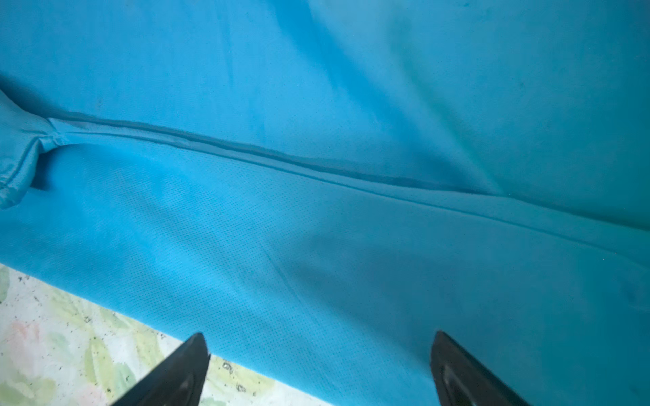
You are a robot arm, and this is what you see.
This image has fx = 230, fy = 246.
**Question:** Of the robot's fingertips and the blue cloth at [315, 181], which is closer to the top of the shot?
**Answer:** the blue cloth at [315, 181]

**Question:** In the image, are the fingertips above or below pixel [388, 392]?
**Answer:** above

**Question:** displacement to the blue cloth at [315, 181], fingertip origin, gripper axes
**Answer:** left: 0.1in, up: 1.8in and forward: 2.2in

